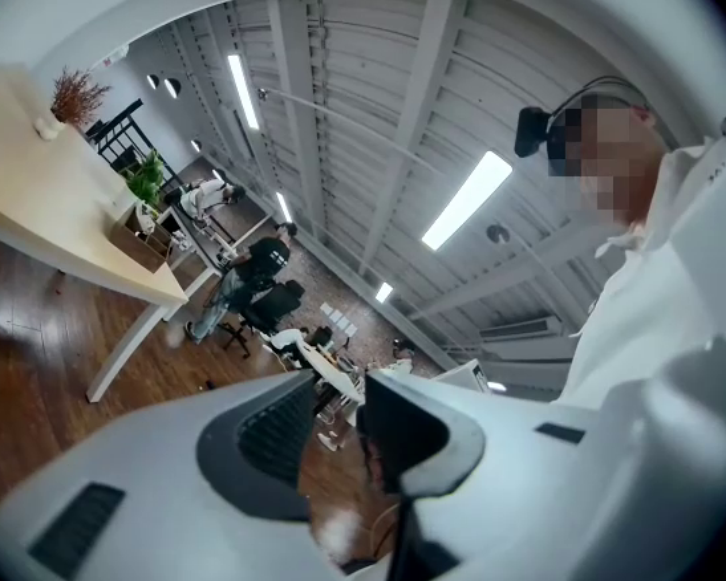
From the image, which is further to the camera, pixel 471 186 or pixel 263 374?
pixel 263 374

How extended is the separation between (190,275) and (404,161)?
3542 millimetres

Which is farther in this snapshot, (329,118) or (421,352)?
(421,352)

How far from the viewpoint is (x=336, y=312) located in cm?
486.0

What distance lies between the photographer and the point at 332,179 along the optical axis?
10.391ft

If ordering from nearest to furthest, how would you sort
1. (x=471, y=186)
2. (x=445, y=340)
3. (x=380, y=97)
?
(x=471, y=186)
(x=380, y=97)
(x=445, y=340)

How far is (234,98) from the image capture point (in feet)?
7.850

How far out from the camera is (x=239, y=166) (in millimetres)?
4384

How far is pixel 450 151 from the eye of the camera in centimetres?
158.5

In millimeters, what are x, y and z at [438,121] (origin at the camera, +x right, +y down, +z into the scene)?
(719, -1490, 1403)

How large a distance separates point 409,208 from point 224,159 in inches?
230.32

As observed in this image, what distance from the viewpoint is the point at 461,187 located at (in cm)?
124.8

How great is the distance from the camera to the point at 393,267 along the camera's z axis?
4269 mm

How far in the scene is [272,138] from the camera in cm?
316.5

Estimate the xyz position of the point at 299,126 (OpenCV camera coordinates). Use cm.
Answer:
(-80.2, -216.2, 206.1)

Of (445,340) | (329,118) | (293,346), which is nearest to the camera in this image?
(329,118)

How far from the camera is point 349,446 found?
247.0 cm

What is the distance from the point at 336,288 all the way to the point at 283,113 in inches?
152.45

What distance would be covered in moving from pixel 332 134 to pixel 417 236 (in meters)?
1.935

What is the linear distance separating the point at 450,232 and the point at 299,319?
13.068ft

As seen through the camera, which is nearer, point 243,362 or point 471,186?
point 471,186

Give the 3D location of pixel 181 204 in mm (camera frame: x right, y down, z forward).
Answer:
(-2358, -1087, 1859)

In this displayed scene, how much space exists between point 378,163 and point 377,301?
3334mm
